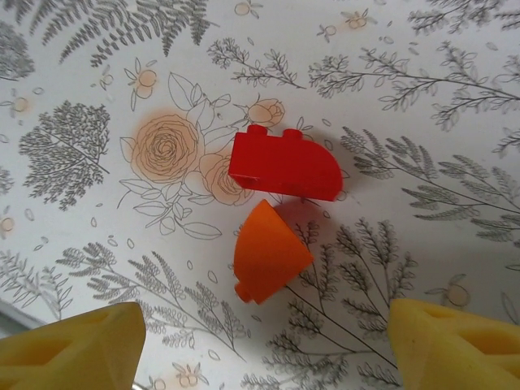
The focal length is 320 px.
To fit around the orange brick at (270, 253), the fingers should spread 0.029 metres.
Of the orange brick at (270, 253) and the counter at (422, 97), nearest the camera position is the orange brick.
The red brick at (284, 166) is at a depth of 0.130 metres.
